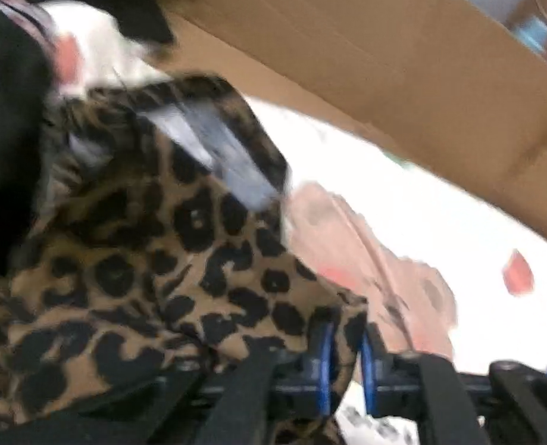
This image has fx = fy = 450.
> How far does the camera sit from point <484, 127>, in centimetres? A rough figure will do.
It's 50 cm away.
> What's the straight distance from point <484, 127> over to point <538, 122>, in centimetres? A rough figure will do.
~7 cm
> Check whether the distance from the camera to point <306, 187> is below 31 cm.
no
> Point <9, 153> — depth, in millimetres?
215 mm from the camera.
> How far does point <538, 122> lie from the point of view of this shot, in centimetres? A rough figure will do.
It's 47 cm away.
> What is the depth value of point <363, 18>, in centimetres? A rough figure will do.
I'd estimate 48 cm.
